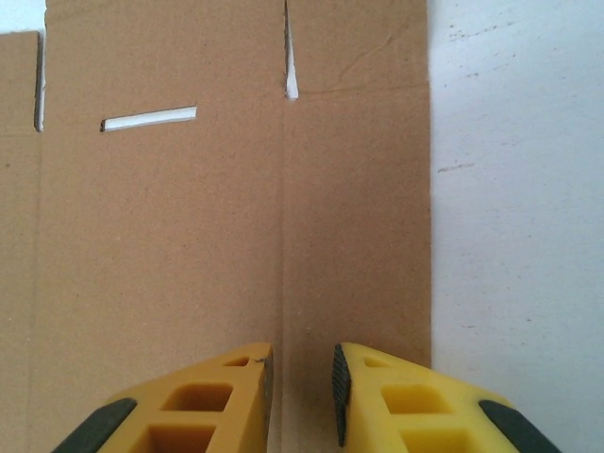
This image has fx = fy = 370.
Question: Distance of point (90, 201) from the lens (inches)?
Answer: 5.1 inches.

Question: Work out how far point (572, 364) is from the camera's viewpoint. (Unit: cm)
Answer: 7.9 centimetres.

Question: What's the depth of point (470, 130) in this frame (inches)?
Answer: 3.5 inches.

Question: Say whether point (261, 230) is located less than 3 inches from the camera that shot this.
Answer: No.

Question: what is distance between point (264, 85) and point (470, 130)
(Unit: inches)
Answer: 2.3 inches.

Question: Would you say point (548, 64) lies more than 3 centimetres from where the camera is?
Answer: Yes.

